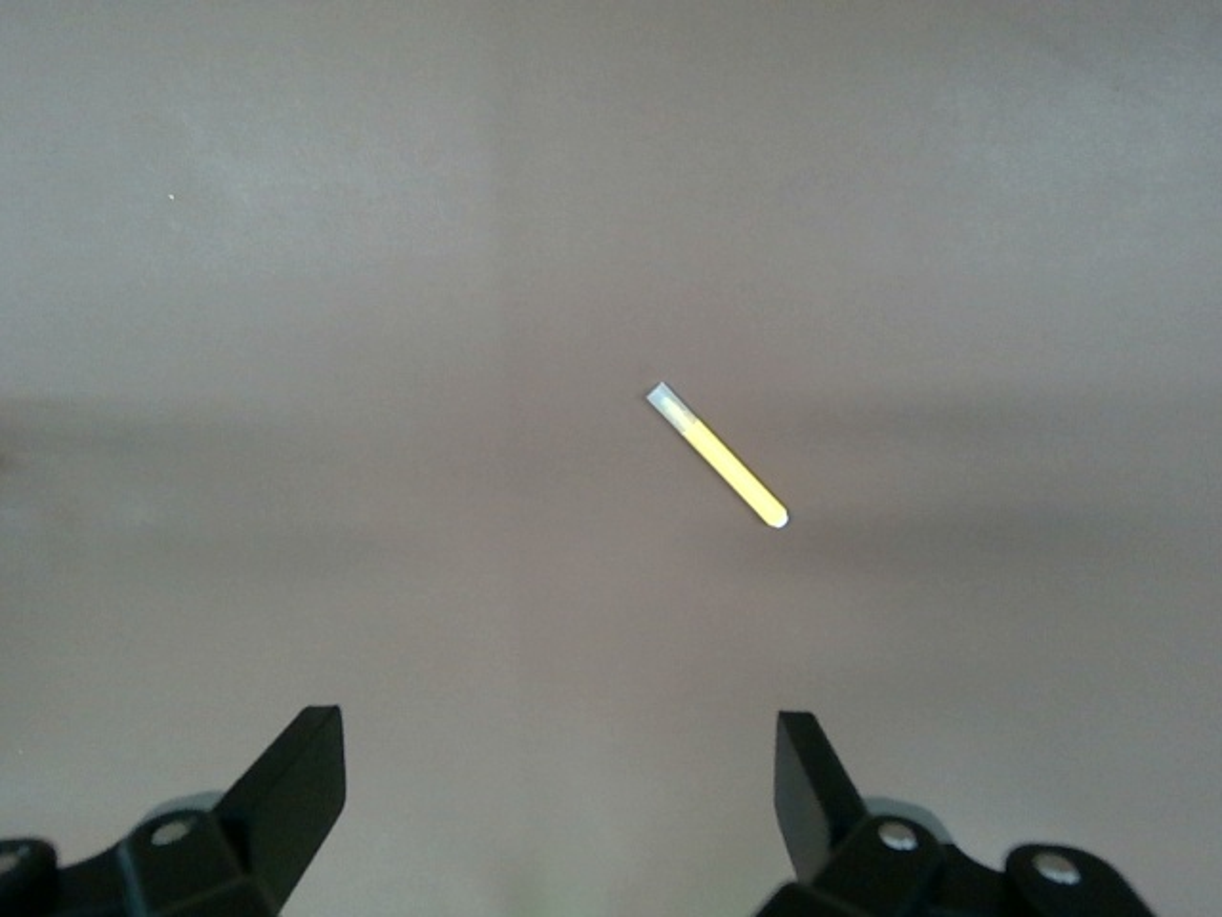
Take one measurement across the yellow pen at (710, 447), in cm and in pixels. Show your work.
Physical span: about 13.5 cm
Endpoints: (653, 388), (784, 524)
Span in pixels = sqrt((784 - 653)^2 + (524 - 388)^2) = 189 px
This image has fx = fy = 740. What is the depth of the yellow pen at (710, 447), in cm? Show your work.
Distance from the camera = focal length * physical span / span in pixels = 740 * 13.5 / 189 = 52.9 cm
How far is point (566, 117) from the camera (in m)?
0.461
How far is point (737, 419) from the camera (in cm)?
50.9
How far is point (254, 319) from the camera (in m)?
0.501
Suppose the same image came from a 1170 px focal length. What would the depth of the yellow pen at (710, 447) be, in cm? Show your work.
Distance from the camera = focal length * physical span / span in pixels = 1170 * 13.5 / 189 = 83.6 cm
